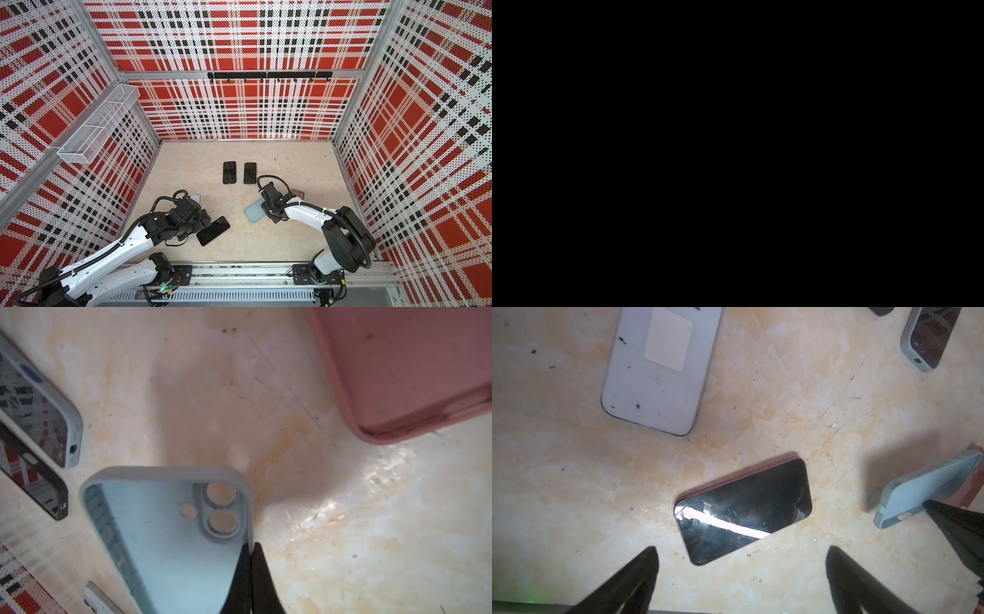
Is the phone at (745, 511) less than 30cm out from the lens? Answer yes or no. Yes
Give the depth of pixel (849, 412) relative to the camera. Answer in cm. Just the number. 22
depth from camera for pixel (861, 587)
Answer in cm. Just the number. 7
